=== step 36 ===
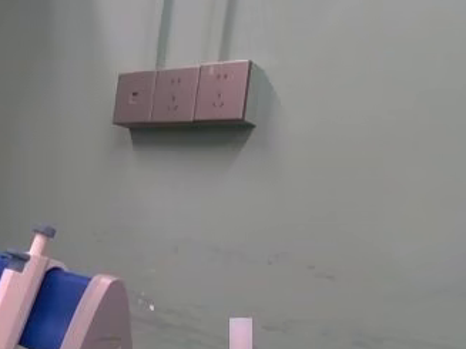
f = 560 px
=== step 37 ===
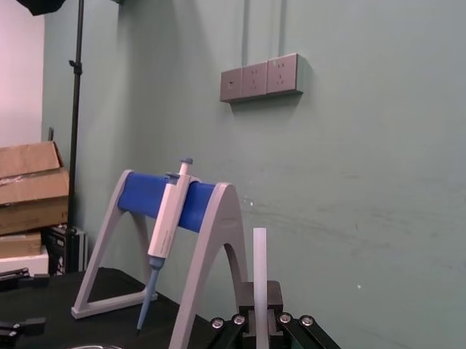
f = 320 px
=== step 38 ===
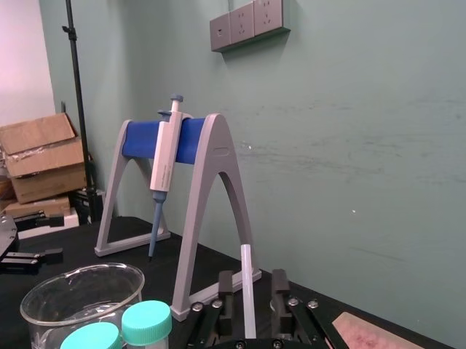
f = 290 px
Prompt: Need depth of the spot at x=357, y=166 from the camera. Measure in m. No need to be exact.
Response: Approximately 0.63 meters

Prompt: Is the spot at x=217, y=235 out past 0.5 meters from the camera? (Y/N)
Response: Y

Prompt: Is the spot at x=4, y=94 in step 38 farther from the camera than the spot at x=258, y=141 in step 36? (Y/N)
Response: Y

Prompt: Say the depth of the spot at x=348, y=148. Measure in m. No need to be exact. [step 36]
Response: Approximately 0.74 meters

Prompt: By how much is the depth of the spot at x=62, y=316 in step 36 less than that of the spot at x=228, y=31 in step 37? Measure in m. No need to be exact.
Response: 0.53 meters

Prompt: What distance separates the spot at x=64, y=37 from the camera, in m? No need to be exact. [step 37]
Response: Approximately 2.08 meters

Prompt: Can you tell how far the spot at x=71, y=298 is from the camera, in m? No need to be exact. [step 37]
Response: Approximately 0.65 meters

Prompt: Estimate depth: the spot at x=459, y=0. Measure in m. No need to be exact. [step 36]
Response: Approximately 0.70 meters

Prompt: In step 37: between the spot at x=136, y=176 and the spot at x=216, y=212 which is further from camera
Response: The spot at x=136, y=176

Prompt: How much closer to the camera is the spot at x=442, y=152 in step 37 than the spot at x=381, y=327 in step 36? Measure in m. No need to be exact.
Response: 0.11 meters

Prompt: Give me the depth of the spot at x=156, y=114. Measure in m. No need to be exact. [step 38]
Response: Approximately 1.21 meters

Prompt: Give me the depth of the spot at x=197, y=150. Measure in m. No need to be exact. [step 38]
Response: Approximately 0.39 meters

